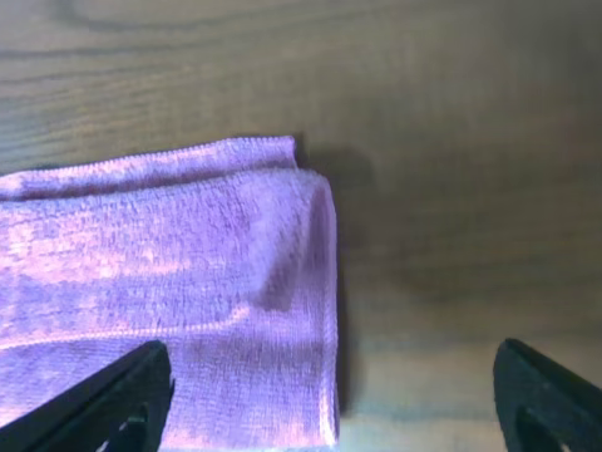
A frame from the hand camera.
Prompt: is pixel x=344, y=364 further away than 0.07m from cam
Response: yes

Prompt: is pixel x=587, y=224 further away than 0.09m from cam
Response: yes

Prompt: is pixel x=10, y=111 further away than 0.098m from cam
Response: yes

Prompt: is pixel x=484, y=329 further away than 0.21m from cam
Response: no

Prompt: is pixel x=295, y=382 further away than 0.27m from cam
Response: no

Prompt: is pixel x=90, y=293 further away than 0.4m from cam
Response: no

